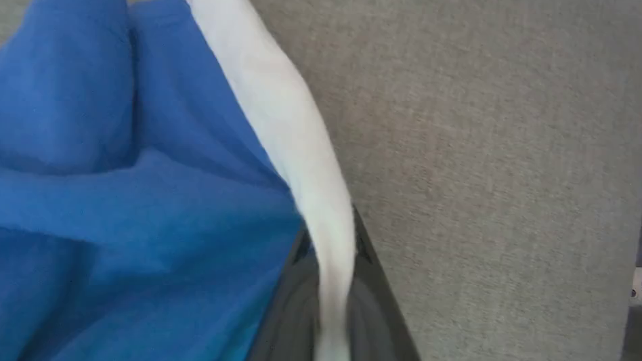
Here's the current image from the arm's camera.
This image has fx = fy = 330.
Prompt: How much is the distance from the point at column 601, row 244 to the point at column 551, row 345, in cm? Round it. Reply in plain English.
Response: Just about 5 centimeters.

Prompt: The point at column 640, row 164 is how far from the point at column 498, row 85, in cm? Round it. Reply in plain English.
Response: Somewhere around 9 centimeters.

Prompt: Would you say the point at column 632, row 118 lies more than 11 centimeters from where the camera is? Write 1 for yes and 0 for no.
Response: 1

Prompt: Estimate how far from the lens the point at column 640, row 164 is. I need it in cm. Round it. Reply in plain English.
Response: Roughly 15 centimeters from the viewpoint.

